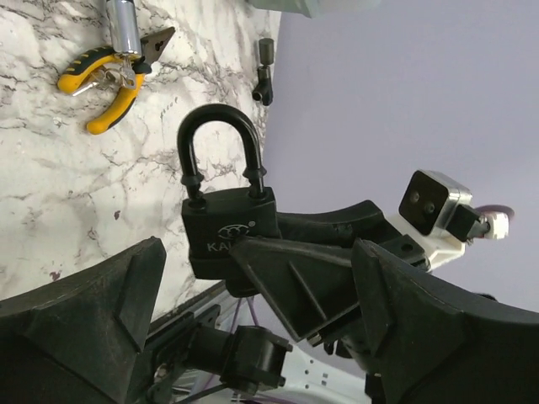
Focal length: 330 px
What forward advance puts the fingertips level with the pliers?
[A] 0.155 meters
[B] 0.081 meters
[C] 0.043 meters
A
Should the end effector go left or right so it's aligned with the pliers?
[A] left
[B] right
A
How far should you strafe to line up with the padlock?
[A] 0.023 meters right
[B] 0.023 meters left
B
